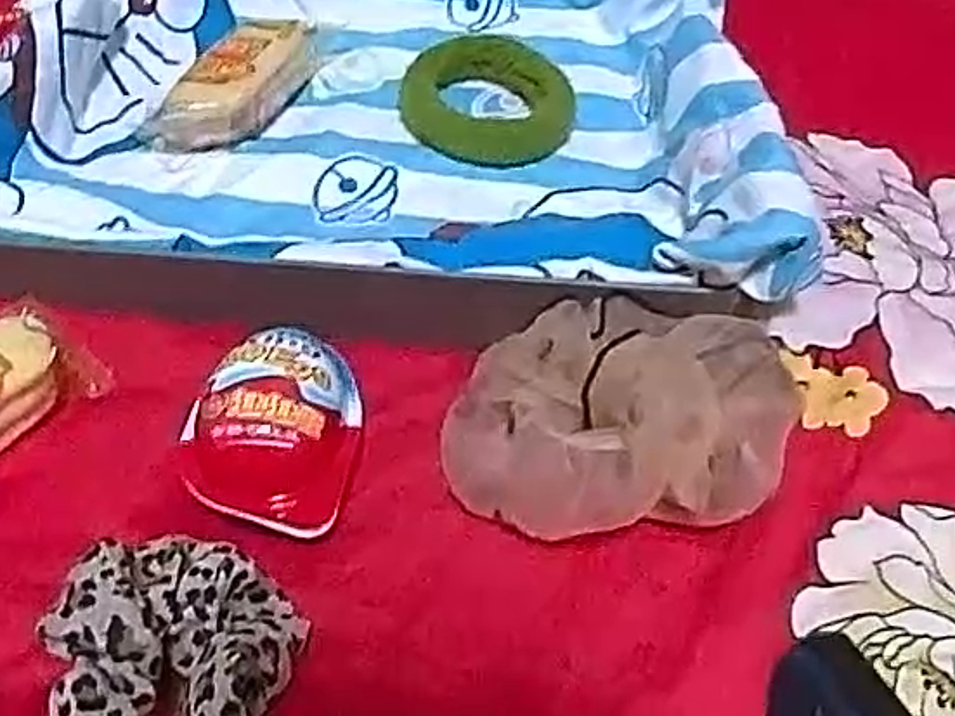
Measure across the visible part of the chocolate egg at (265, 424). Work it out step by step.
Real size ≈ 5.1 cm
Opposite edges: (195, 401), (358, 455)
Size in pixels = √((358 - 195)² + (455 - 401)²) = 172 px
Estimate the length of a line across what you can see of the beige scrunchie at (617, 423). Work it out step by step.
Real size ≈ 11.1 cm
Opposite edges: (440, 430), (802, 406)
Size in pixels = √((802 - 440)² + (430 - 406)²) = 363 px
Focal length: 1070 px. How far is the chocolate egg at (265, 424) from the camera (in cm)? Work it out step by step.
Distance = focal length × real size / size in pixels = 1070 × 5.1 / 172 = 31.7 cm
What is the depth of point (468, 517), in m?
0.313
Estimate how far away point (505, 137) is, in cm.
42.1
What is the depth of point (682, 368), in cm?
28.4
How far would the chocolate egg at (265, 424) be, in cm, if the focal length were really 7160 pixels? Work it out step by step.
Distance = focal length × real size / size in pixels = 7160 × 5.1 / 172 = 212.3 cm
